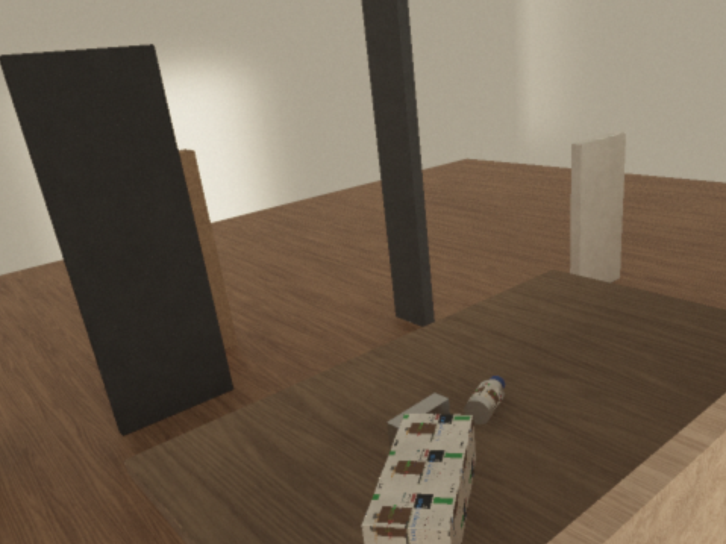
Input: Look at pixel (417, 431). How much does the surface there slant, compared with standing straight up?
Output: 90 degrees.
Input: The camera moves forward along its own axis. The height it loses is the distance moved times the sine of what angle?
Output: 19 degrees.
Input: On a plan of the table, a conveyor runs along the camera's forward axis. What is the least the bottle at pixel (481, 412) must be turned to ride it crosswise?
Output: 60 degrees.
